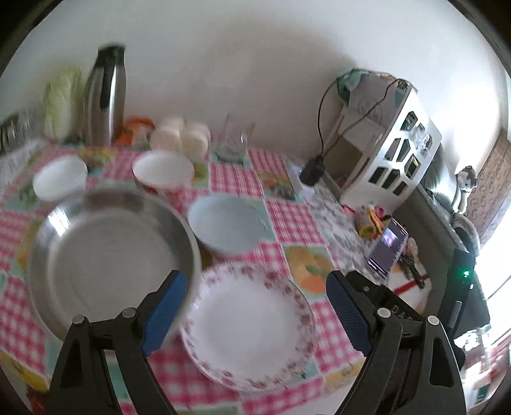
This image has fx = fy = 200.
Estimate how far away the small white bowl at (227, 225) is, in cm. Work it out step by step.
Real span: about 11.5 cm
Edge pixels: (195, 201), (255, 247)
Span in the image = sqrt((255 - 195)^2 + (247 - 201)^2) = 76 px
Depth = focal length * real span / span in the image = 200 * 11.5 / 76 = 30.3 cm
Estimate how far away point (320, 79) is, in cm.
54.8
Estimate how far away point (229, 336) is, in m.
0.213
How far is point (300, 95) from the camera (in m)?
0.588
